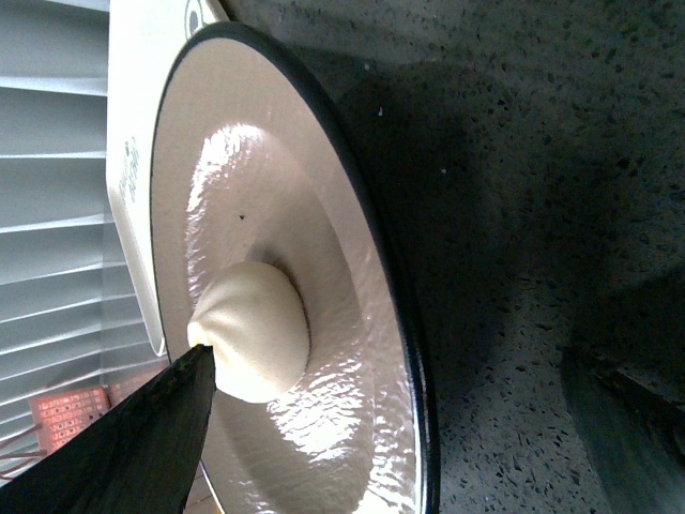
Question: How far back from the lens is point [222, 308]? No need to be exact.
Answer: It's about 6 in away.

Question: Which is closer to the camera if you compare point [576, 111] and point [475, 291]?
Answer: Point [576, 111] is the nearer one.

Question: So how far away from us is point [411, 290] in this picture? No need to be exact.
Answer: The camera is 3 in from point [411, 290].

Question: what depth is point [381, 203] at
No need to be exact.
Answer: It's 3 in away.

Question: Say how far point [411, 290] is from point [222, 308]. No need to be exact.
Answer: The distance is about 4 in.

